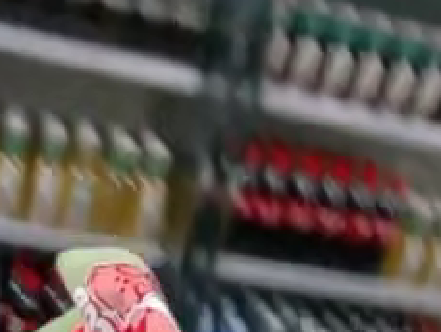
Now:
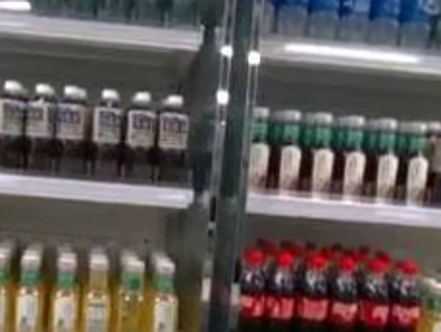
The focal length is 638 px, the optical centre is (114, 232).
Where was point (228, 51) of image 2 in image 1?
out of view
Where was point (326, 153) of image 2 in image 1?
[344, 54]
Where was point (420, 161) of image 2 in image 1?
[436, 78]
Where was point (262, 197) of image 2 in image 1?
[271, 92]
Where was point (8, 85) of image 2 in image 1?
out of view
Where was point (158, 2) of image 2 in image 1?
out of view
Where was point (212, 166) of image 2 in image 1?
[227, 51]
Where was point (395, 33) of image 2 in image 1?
out of view
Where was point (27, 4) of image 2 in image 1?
out of view
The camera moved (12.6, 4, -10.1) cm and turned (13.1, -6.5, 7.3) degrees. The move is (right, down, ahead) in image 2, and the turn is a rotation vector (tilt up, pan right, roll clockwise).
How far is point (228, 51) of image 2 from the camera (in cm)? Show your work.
Match in image 1: out of view, so can't triangulate
Depth ≈ 126.2 cm
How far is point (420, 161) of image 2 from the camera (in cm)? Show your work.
Match in image 1: (436, 78)
Lens distortion: small
With the camera's turn undone = (436, 78) rotated by (-13.1, 6.5, -7.3) degrees = (505, 177)
Disparity in x = 505 - 420 = 85 px
Pixels from centre = 505 - 114 = 391 px
Depth = (focal length · move right - pixels from centre · move ahead) / disparity = (638 · 12.6 - 391 · (-10.1)) / 85 = (8038.8 - (-3949.1)) / 85 = 11987.9 / 85 = 141.0 cm
